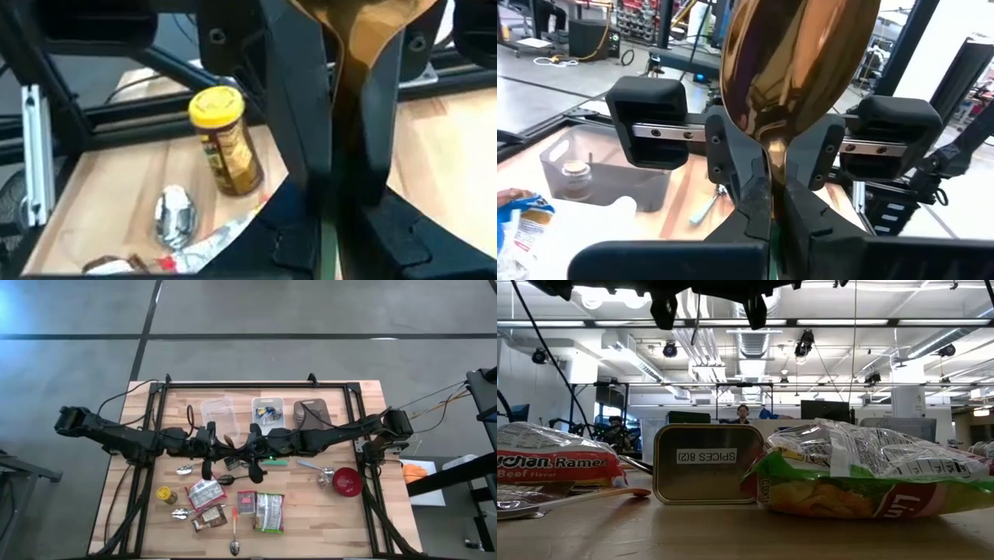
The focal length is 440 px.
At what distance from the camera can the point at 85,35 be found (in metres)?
0.149

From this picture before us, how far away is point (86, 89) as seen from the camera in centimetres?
66.9

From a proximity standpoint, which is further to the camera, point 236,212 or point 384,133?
point 236,212

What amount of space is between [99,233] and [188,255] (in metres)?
0.141

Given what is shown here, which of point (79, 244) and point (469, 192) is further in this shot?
point (79, 244)

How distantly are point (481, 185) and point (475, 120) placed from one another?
0.093 meters

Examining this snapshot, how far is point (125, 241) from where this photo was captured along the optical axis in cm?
44.5

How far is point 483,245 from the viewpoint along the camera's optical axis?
1.128 ft

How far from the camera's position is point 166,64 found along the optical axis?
0.485 meters

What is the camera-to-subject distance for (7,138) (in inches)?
24.76

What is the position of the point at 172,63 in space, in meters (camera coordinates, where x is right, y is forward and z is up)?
(-0.082, 0.486, 0.085)

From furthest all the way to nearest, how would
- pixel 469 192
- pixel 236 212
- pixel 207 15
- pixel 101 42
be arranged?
pixel 236 212
pixel 469 192
pixel 101 42
pixel 207 15

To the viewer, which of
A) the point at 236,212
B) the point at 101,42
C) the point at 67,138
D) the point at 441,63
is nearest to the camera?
the point at 101,42

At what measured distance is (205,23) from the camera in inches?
4.81

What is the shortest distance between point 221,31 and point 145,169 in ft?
1.373

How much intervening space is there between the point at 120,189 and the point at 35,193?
8.8cm

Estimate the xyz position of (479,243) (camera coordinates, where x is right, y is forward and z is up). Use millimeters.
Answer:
(191, 346, -85)

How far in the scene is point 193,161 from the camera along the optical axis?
51.4 cm

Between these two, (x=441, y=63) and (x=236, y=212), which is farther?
(x=441, y=63)

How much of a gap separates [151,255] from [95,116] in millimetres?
250

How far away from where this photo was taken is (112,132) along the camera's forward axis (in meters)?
0.574

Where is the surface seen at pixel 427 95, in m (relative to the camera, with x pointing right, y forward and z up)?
(0.213, 0.494, 0.052)
